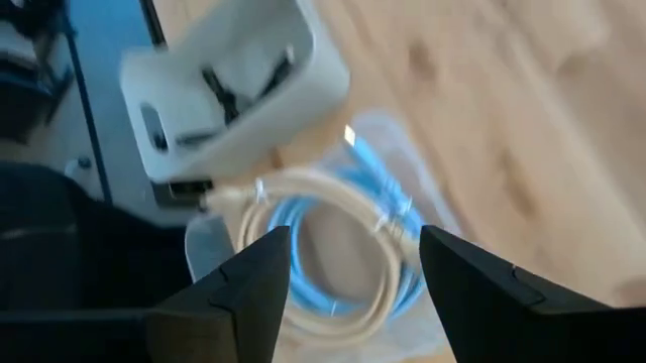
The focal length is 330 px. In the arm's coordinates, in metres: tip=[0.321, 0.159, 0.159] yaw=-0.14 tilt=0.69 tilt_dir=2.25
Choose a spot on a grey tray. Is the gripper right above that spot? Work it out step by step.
Grey tray: at (294, 61)
Spot straight below the gripper: (455, 223)
Offset right in the picture ≈ -0.140 m
Offset up in the picture ≈ 0.156 m
Picture right, in the arm's axes = (cos(yaw), sin(yaw)) = (cos(-0.14), sin(-0.14)) = (0.990, -0.140)
Picture up, in the arm's axes = (-sin(yaw), cos(yaw)) = (0.140, 0.990)
Move = offset right · picture right + offset up · picture up = -0.140 · (0.990, -0.140) + 0.156 · (0.140, 0.990) = (-0.117, 0.174) m
Goal = tip + move = (0.321, 0.159) + (-0.117, 0.174) = (0.204, 0.333) m
Distance to move = √((-0.117)² + 0.174²) = 0.210 m
Lined up (within 0.02 m)? 0.210 ≥ 0.02, so no
